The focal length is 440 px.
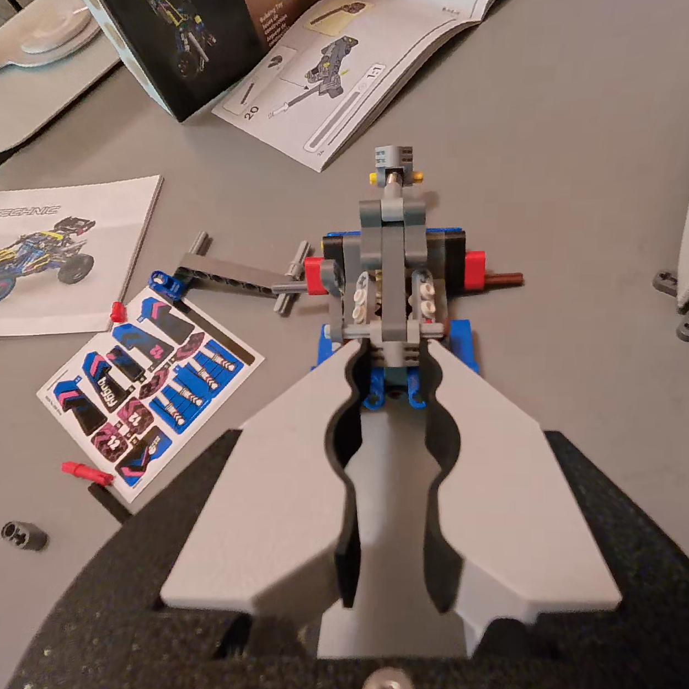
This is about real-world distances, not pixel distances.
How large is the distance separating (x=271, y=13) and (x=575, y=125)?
0.20 meters

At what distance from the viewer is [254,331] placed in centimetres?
20.9

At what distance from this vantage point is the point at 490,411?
0.319ft

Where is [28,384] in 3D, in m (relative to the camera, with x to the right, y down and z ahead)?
(-0.151, 0.022, 0.233)

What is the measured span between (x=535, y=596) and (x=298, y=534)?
0.04 m

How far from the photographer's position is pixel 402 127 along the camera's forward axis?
0.815 feet

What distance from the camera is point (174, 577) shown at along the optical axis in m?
0.07

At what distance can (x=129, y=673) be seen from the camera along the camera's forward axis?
55 mm

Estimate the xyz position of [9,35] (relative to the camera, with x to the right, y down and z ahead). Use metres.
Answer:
(-0.269, -0.248, 0.429)

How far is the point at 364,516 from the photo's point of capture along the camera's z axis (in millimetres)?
153

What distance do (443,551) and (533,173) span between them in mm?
194

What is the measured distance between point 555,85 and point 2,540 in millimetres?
329

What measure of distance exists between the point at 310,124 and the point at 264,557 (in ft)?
0.82

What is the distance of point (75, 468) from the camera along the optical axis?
0.19 m

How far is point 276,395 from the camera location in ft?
0.62

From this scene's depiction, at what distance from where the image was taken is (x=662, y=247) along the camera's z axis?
0.17m

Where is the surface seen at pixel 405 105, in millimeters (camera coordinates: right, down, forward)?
(36, -128, 257)
